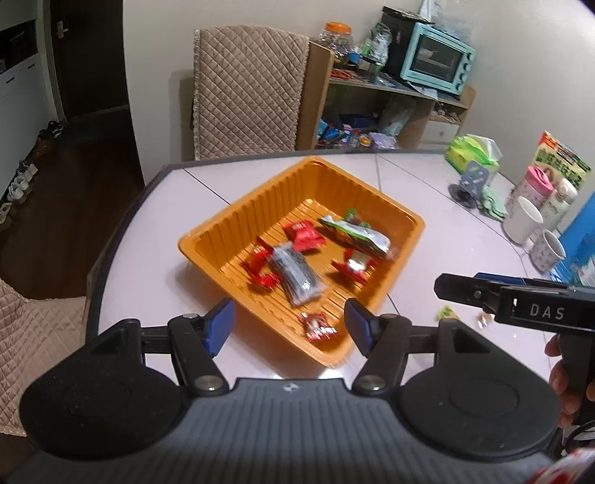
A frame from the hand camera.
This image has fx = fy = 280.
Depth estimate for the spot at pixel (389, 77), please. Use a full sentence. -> Relative to the camera, the spot at pixel (389, 77) sits at a depth of 108.4 cm.
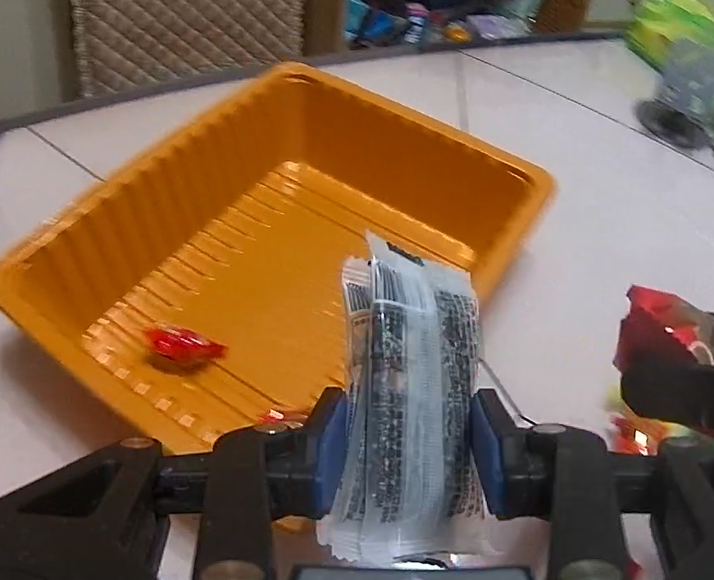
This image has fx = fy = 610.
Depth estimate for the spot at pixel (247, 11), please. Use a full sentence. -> Relative to the camera, the spot at pixel (247, 11) sits at a depth of 105.0 cm.
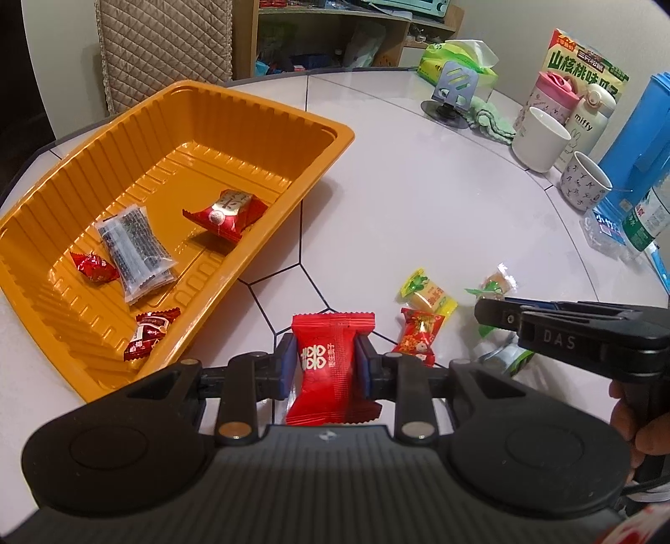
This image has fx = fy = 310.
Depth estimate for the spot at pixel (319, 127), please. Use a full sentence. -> Relative to the camera, the spot at pixel (319, 127) sits at a depth of 25.6 cm.
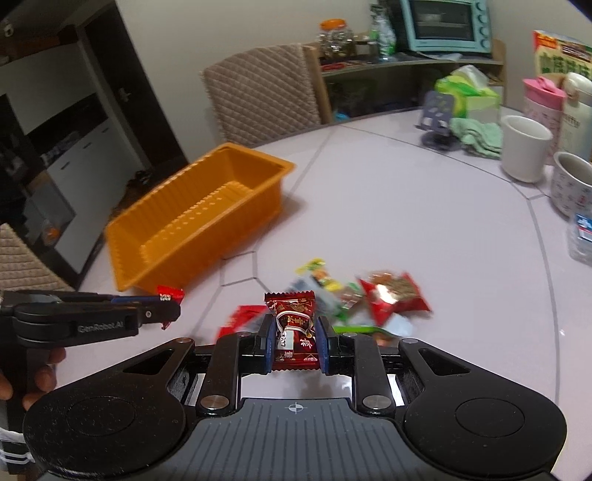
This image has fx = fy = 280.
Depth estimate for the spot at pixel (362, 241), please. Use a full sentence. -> Relative to the camera, the spot at pixel (362, 241) sits at a depth of 32.2 cm.
